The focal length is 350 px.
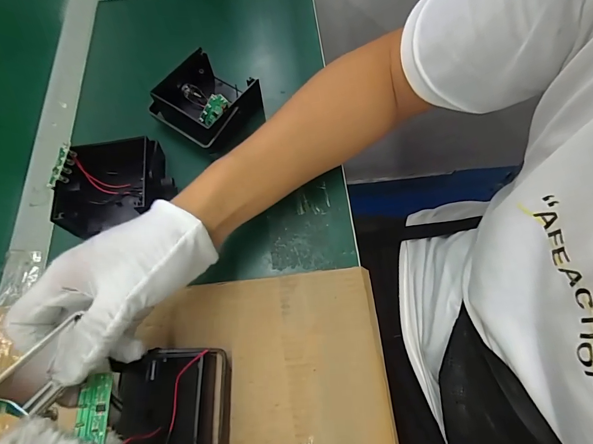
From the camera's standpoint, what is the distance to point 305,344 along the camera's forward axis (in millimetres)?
299

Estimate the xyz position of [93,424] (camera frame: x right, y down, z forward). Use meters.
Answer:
(-0.121, 0.121, 0.211)

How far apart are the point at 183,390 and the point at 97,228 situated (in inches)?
7.01

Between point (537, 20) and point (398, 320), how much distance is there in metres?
0.359

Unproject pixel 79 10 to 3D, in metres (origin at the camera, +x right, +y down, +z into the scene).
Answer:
(-0.295, -0.288, 0.479)

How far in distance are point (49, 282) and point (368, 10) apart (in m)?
0.603

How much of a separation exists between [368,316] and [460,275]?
0.522 ft

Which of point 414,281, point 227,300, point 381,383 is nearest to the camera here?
point 381,383

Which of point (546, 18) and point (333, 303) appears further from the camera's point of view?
point (333, 303)

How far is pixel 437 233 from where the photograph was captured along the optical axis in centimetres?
47.2

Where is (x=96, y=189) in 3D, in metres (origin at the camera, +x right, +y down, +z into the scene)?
(-0.204, -0.033, 0.360)

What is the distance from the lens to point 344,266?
0.325 meters

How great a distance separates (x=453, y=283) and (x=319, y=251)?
181 millimetres

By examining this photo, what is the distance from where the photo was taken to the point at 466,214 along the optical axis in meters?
0.478

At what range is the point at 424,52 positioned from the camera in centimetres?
27.8

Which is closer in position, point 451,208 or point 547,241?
point 547,241

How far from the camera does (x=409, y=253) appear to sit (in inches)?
19.15

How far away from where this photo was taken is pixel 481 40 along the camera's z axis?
249 millimetres

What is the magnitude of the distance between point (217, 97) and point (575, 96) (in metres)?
0.285

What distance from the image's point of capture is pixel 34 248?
1.145 ft

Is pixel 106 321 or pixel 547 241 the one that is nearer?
pixel 106 321

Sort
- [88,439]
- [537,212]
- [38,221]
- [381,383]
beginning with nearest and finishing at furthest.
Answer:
[88,439] < [537,212] < [381,383] < [38,221]

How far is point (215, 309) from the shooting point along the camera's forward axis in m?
0.314
